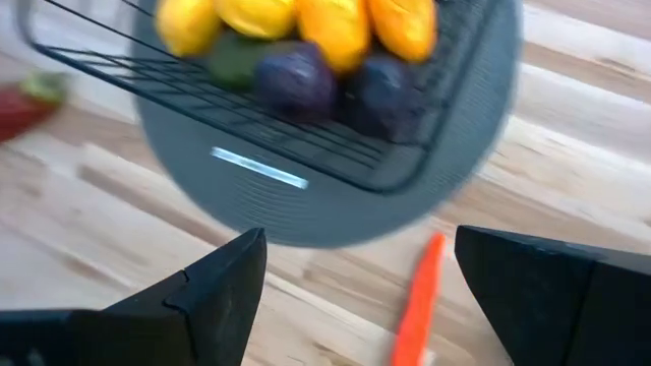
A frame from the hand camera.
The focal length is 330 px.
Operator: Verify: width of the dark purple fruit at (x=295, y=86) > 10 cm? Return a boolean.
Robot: false
